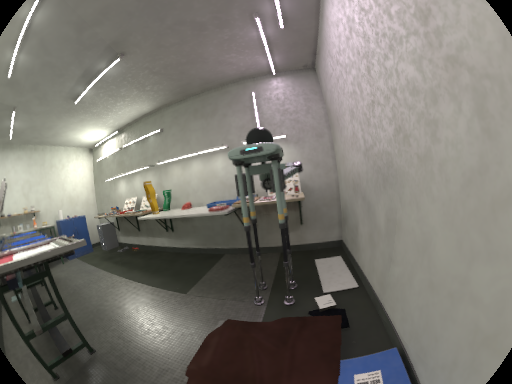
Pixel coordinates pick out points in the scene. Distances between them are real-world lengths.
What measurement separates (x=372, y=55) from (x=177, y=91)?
8.930ft

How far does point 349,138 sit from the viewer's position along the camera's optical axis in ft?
5.03

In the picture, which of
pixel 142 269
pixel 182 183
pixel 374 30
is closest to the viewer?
pixel 374 30

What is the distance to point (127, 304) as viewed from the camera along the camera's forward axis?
1307 mm

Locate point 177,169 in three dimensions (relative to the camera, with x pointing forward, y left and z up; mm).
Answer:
(2836, 1324, 379)

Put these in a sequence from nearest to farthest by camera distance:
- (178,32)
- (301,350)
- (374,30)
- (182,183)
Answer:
(374,30), (301,350), (178,32), (182,183)

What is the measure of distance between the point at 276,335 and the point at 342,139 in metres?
1.92

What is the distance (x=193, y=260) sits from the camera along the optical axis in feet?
8.42

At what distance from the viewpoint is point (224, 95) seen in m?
2.54

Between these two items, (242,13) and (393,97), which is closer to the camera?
(393,97)

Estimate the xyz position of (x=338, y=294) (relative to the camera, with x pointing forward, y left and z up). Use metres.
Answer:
(1.309, -0.732, -0.910)

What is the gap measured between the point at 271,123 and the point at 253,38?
1209 mm

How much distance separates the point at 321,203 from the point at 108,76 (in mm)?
3362

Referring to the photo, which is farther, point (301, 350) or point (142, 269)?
point (142, 269)

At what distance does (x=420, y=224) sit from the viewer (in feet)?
1.88

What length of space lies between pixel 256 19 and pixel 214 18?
0.40 m

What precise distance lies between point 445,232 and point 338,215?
1.99 metres

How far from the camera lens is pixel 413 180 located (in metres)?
0.62

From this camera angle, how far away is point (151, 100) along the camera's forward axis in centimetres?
242.6

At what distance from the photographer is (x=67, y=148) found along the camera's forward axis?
8.822 ft

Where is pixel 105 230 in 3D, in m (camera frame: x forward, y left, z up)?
(3.131, 3.522, -0.901)

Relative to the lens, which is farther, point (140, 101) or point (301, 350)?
point (140, 101)

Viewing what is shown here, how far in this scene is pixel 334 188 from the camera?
2.31 m
